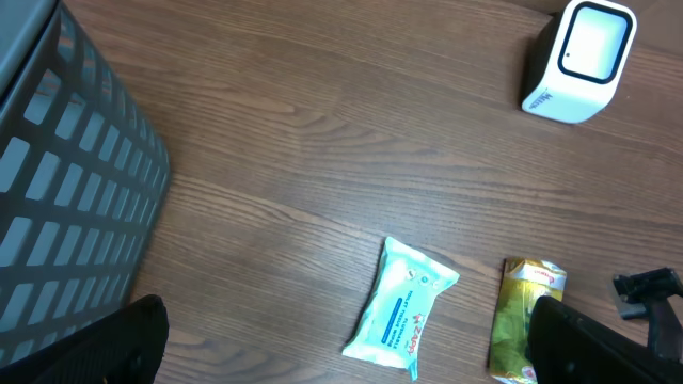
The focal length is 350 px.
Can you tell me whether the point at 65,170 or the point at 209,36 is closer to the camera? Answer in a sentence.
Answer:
The point at 65,170 is closer.
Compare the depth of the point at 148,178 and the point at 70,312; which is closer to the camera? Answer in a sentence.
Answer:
That's the point at 70,312.
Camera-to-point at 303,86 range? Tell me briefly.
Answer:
Approximately 43.7 cm.
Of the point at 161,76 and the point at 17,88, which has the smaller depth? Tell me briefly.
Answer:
Should be the point at 17,88.
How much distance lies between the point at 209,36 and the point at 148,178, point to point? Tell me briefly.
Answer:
Around 21.7 cm.
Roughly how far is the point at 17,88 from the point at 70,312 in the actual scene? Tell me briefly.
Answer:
Best guess: 17.7 cm.
